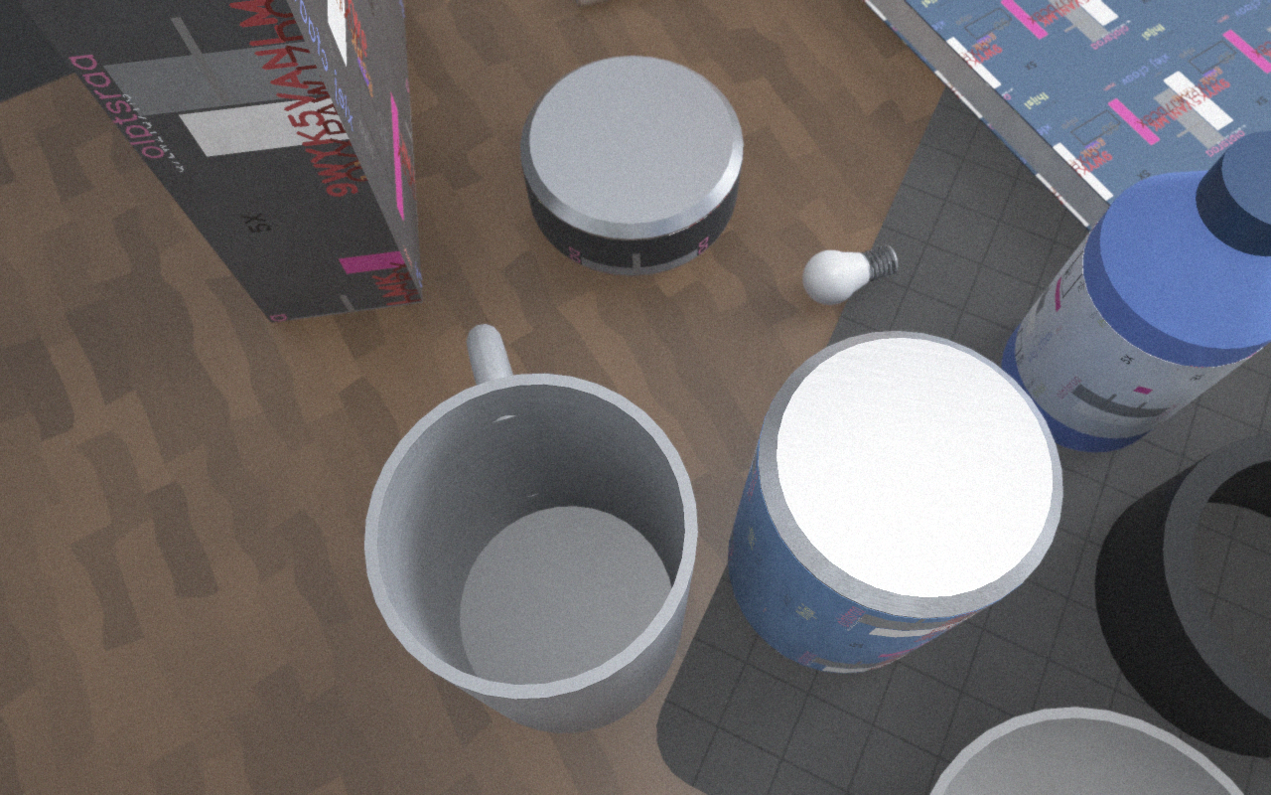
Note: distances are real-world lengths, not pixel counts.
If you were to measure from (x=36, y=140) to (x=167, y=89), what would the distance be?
204 millimetres

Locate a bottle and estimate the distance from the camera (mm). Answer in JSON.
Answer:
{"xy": [1153, 303], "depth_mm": 271}

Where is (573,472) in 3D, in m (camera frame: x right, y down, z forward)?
(-0.020, 0.024, 0.306)

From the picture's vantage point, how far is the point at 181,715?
0.320m

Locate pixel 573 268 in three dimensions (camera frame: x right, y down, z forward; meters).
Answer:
(-0.025, -0.051, 0.384)

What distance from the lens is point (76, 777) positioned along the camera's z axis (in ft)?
1.027

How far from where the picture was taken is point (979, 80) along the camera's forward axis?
1.304 feet

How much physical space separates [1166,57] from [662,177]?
0.713ft

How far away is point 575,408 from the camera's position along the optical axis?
0.837 ft

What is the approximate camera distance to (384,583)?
0.225m

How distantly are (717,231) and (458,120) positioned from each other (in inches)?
4.93

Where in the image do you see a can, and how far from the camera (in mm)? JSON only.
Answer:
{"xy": [890, 500], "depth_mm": 230}

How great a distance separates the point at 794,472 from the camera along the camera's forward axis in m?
0.233

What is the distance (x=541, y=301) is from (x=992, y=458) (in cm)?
19.7

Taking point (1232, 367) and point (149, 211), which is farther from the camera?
point (149, 211)

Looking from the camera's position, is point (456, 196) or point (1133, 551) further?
point (456, 196)

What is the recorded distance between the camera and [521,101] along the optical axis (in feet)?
1.365

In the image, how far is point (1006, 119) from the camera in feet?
1.298

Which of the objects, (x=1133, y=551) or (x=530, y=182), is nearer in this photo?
(x=1133, y=551)
